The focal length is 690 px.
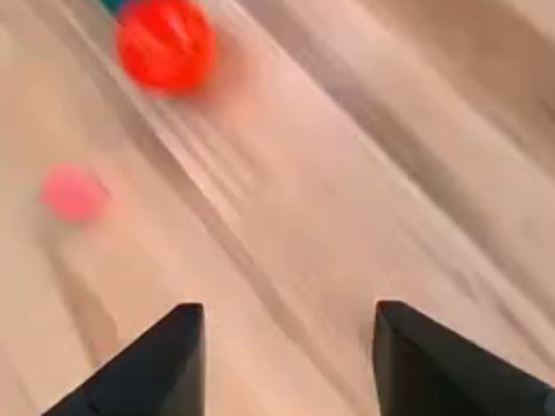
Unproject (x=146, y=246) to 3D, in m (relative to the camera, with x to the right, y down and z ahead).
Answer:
(-0.076, 0.022, 0.395)

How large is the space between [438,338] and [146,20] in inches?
12.11

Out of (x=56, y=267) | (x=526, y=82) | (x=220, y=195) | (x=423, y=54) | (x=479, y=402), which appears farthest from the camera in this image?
(x=56, y=267)

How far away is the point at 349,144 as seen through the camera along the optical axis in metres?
0.34

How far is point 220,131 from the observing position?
380 mm

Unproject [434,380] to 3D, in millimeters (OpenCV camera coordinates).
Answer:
(18, 20, 81)

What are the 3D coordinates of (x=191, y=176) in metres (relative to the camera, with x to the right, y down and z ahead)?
(-0.049, -0.018, 0.386)

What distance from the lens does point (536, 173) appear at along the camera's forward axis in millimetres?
300

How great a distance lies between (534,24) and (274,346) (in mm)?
193

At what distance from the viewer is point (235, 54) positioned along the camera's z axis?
38.2cm

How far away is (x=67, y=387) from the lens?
1.342 ft

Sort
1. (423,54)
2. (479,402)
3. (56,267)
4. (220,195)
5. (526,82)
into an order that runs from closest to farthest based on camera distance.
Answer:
(479,402)
(526,82)
(423,54)
(220,195)
(56,267)

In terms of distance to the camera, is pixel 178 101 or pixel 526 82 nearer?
pixel 526 82

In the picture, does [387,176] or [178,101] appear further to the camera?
[178,101]

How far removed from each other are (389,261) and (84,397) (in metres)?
0.27

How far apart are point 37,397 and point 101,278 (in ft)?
0.29

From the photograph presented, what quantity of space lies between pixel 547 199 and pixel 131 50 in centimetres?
21.9

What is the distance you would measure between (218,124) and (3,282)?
187 millimetres

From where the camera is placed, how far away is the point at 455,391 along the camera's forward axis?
0.247 ft

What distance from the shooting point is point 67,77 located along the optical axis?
0.44 m

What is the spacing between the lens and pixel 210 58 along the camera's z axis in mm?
375

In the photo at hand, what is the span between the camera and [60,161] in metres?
0.43

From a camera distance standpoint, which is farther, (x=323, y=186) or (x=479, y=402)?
(x=323, y=186)
